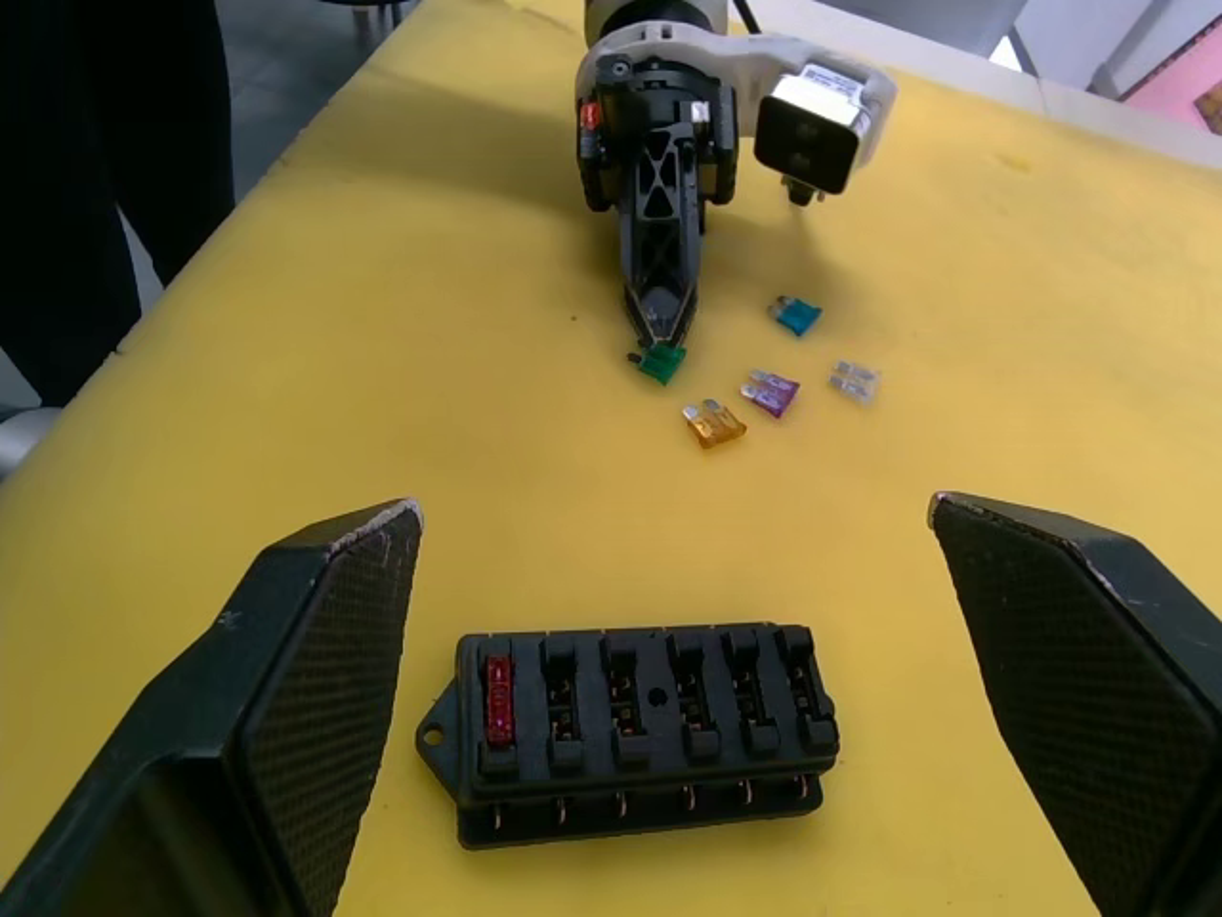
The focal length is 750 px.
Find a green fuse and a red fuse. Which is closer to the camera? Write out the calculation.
Green fuse: pixel (659, 362), depth ≈ 26.9 cm
Red fuse: pixel (499, 669), depth ≈ 17.2 cm
Comparison: 17.2 < 26.9
Answer: red fuse
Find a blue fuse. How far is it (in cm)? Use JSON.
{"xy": [795, 314], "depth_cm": 30.7}
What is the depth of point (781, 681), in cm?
18.4
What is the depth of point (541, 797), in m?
0.162
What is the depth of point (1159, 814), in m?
0.062
